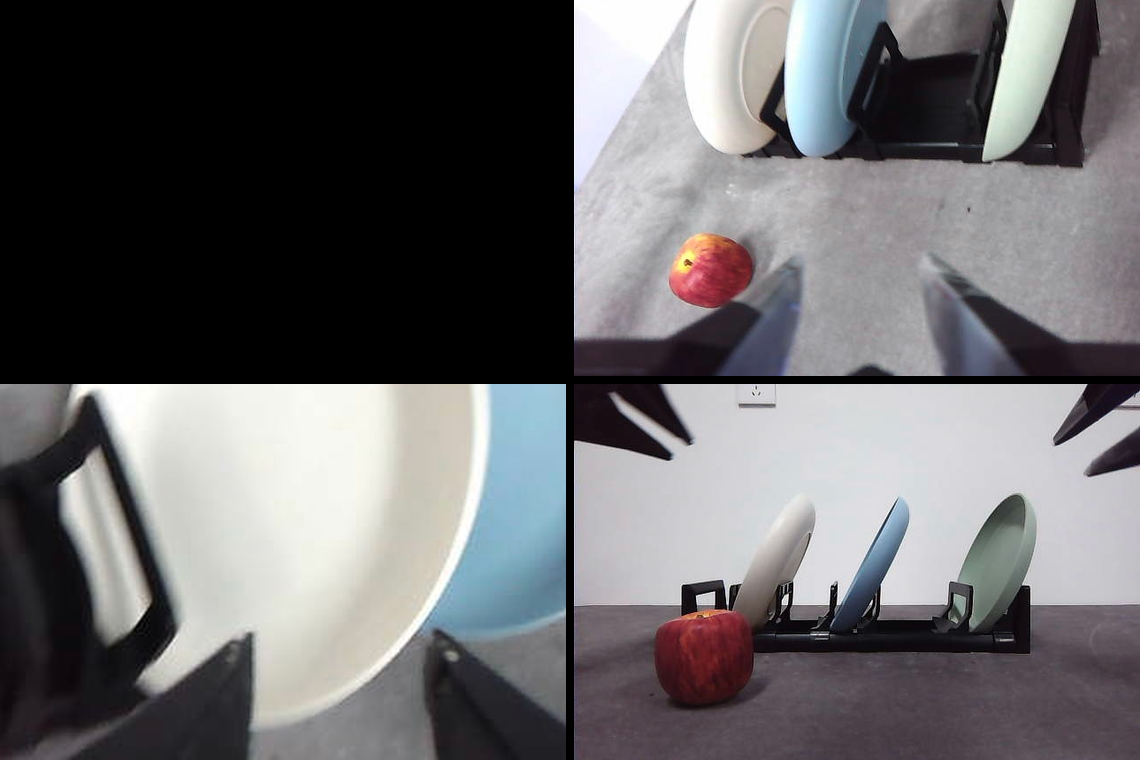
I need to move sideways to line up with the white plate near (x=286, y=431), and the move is 23 mm left.
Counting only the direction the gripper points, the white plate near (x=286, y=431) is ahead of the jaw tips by 195 mm.
